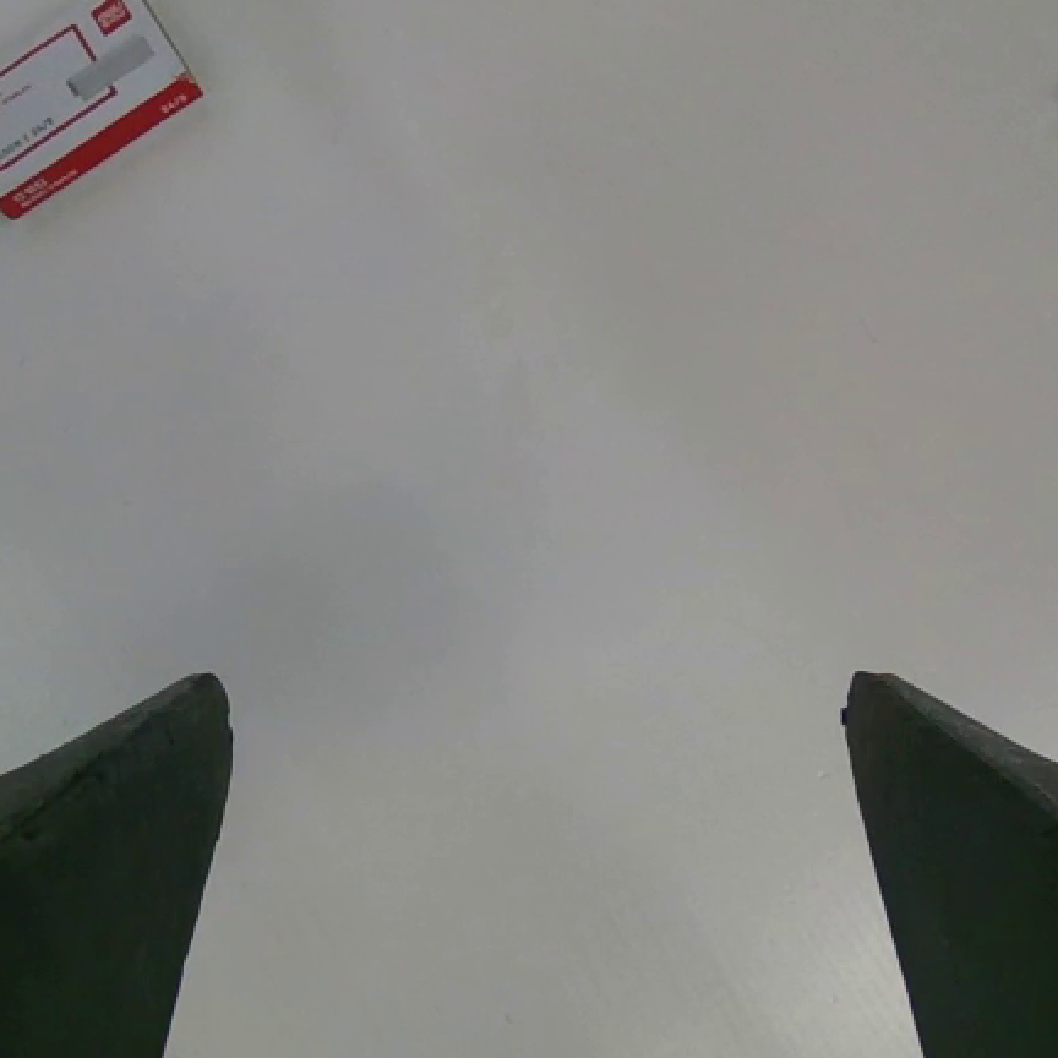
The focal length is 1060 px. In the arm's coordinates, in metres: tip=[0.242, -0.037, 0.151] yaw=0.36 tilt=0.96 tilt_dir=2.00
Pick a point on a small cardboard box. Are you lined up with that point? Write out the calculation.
Small cardboard box: pixel (91, 79)
Where the gripper would land if it went straight down: (595, 678)
Offset right in the image: about -0.141 m
Offset up in the image: about 0.172 m
Image right, in the arm's axes = (cos(yaw), sin(yaw)) = (cos(0.36), sin(0.36)) = (0.936, 0.352)
Image up, in the arm's axes = (-sin(yaw), cos(yaw)) = (-0.352, 0.936)
Move = offset right * image right + offset up * image up = -0.141 * (0.936, 0.352) + 0.172 * (-0.352, 0.936) = (-0.193, 0.111) m
New position = tip + move = (0.242, -0.037) + (-0.193, 0.111) = (0.049, 0.074) m
Distance to move = sqrt((-0.193)^2 + 0.111^2) = 0.223 m
Lined up (within 0.02 m)? 0.223 >= 0.02, so no
